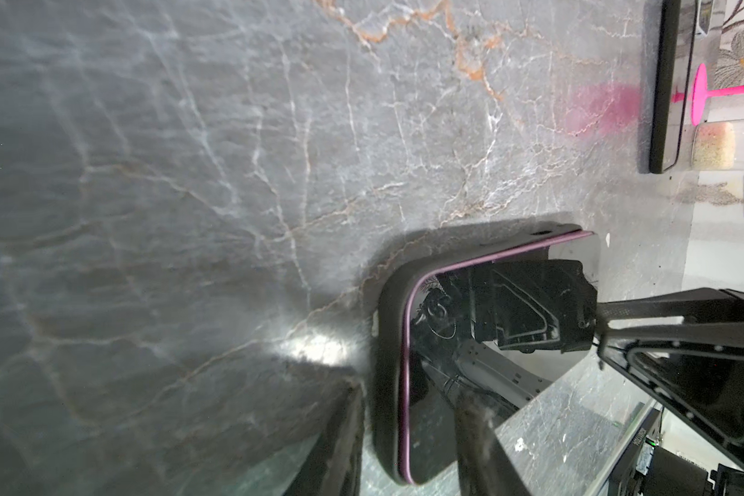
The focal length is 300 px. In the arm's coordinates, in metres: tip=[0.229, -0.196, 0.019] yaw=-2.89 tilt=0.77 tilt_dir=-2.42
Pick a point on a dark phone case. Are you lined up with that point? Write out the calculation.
Dark phone case: at (387, 336)
Spot straight below the gripper: (398, 399)
Error right in the image ≈ 0.000 m
Error up in the image ≈ 0.017 m
Image right, in the arm's axes = (cos(yaw), sin(yaw)) = (cos(-2.89), sin(-2.89)) = (-0.969, -0.249)
Image up, in the arm's axes = (-sin(yaw), cos(yaw)) = (0.249, -0.969)
Move = error right * image right + error up * image up = 0.000 * (-0.969, -0.249) + 0.017 * (0.249, -0.969) = (0.004, -0.016) m
New position = tip + move = (0.229, -0.196) + (0.004, -0.016) = (0.233, -0.212) m
Distance to move = sqrt(0.004^2 + (-0.016)^2) = 0.016 m
Lined up (within 0.02 m)? 0.016 < 0.02, so yes
